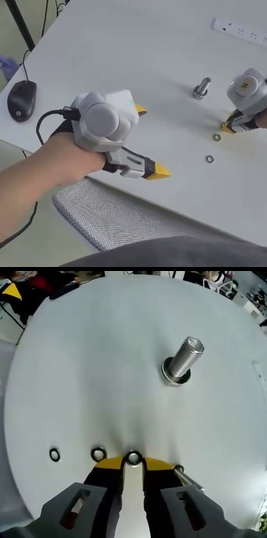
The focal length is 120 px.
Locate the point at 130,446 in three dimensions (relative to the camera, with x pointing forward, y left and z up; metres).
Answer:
(0.124, 0.003, -0.046)

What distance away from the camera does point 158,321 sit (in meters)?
0.163

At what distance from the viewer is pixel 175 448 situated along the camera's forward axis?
125mm

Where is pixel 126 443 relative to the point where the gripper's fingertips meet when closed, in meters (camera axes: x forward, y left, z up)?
(0.001, 0.006, 0.022)

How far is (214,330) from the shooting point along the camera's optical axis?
0.171m

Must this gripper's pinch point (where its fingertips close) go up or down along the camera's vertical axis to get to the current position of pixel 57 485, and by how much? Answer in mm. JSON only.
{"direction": "down", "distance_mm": 46}

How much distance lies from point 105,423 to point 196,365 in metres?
0.145

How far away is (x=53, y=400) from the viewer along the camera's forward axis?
5.19 inches

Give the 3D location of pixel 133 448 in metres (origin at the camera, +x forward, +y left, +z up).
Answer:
(0.124, 0.000, -0.049)

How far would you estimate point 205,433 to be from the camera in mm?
129

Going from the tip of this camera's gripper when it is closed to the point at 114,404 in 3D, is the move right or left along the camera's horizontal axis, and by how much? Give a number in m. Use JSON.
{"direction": "left", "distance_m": 0.021}

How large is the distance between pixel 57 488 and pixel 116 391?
0.522ft

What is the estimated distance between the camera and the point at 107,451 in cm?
12.2

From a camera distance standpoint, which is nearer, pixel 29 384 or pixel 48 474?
pixel 48 474

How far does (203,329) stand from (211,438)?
198 millimetres

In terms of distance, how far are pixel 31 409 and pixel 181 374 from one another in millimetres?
210

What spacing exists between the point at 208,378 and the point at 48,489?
288 millimetres

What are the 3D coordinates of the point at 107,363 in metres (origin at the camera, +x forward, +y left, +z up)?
(0.143, 0.033, 0.053)

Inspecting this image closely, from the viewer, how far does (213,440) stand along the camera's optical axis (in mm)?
127

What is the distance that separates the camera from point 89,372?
0.460 feet

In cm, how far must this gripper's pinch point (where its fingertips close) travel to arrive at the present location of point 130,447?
1.8

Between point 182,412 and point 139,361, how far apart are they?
0.083 metres

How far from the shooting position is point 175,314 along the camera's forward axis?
0.563ft

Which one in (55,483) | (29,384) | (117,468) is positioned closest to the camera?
(117,468)

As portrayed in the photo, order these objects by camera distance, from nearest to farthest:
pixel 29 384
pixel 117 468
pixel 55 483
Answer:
pixel 117 468 → pixel 55 483 → pixel 29 384

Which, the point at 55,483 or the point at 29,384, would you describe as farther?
the point at 29,384
